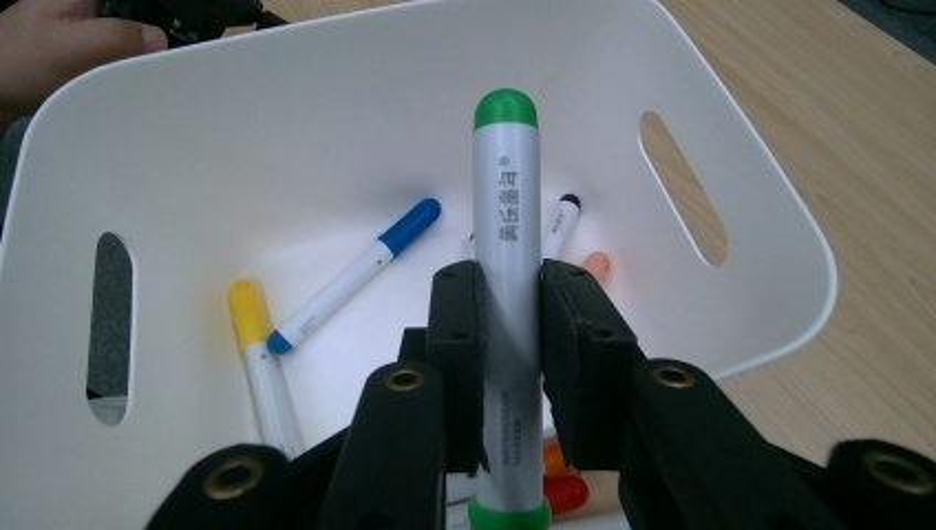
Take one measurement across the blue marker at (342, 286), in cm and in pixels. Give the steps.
Real size ~ 13.3 cm
Edges: (271, 351), (437, 203)
Apparent size = sqrt((437 - 271)**2 + (351 - 203)**2) = 222 px
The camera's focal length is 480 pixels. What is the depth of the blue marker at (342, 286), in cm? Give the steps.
Depth = focal length * real size / apparent size = 480 * 13.3 / 222 = 28.8 cm
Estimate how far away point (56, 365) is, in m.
0.163
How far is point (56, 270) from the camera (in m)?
0.175
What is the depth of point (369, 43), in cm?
21.6
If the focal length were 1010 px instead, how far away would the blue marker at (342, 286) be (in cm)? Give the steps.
Depth = focal length * real size / apparent size = 1010 * 13.3 / 222 = 60.5 cm
